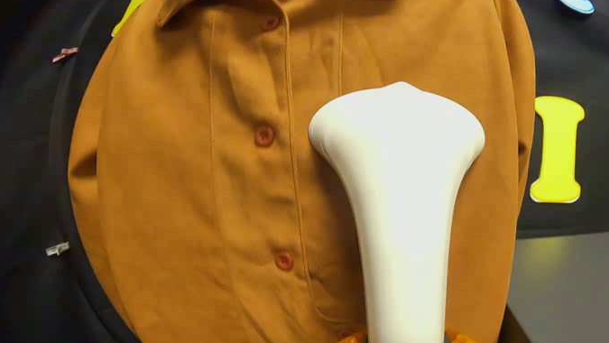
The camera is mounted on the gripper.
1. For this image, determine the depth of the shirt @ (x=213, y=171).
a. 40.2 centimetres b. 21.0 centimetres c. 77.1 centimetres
b
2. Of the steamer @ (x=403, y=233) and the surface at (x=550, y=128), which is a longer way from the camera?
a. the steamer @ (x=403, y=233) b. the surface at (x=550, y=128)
b
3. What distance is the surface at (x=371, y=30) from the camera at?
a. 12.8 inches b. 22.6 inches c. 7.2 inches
c
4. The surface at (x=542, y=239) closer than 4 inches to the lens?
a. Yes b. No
b
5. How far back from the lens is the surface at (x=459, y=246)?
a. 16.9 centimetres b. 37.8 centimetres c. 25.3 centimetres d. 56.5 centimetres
a
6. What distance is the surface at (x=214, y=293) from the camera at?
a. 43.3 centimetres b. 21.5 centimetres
b
